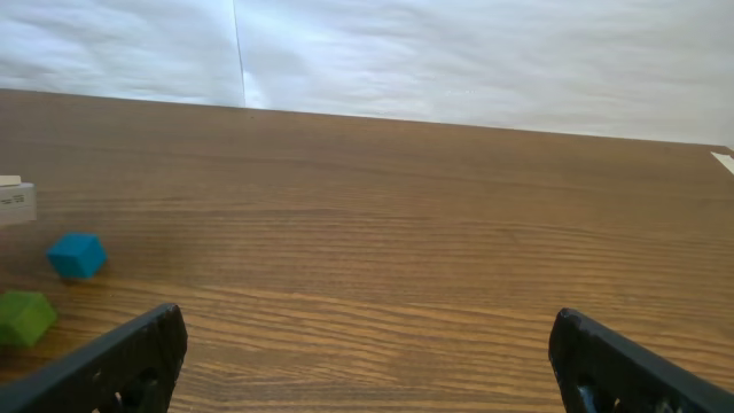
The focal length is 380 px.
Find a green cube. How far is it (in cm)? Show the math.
Location: (22, 318)
Edge pixels: (28, 291), (28, 347)
Span in pixels = 347 − 291 = 56 px
Actual span ≈ 3.8 cm
Distance = focal length × actual span / span in pixels = 380 × 3.8 / 56 = 25.8 cm
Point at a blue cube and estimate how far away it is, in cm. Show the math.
Location: (77, 254)
Edge pixels: (63, 238), (94, 274)
Span in pixels = √((94 − 63)² + (274 − 238)²) = 48 px
Actual span ≈ 3.9 cm
Distance = focal length × actual span / span in pixels = 380 × 3.9 / 48 = 30.9 cm
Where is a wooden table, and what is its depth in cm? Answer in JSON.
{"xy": [436, 228], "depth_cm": 39.2}
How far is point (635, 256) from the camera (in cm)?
37.5
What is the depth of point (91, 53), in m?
0.593
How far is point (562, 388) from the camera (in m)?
0.092
